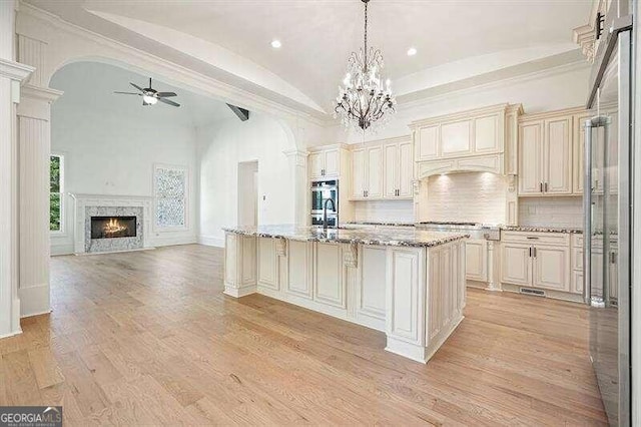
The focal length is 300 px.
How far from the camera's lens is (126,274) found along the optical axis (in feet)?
16.2

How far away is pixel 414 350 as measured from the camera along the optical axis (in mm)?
2223

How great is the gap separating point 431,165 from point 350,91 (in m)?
2.20

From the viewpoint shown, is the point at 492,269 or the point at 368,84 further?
the point at 492,269

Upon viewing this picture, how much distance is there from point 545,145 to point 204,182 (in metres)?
8.56

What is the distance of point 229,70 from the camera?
448 cm

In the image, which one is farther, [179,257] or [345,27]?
[179,257]

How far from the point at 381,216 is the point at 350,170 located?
1.14 metres

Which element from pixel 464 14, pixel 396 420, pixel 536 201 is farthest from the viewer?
pixel 536 201

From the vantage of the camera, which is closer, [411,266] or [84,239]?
[411,266]

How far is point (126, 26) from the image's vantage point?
3408mm

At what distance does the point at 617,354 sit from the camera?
131 centimetres

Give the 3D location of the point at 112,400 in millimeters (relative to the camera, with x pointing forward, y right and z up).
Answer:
(1704, -1192, -1072)

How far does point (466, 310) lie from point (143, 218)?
27.0 feet

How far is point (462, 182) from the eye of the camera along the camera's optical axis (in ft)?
16.3

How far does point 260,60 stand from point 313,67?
0.88 m

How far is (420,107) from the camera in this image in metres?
5.57

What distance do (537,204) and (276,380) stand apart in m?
4.43

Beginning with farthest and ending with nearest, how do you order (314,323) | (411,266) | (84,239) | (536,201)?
(84,239), (536,201), (314,323), (411,266)

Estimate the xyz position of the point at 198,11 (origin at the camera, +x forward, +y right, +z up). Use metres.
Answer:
(3.55, -1.46, 2.42)

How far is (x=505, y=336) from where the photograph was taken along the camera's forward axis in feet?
8.63

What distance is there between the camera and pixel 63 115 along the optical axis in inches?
275

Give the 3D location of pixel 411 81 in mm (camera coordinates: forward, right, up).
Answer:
(5180, 1581, 2297)
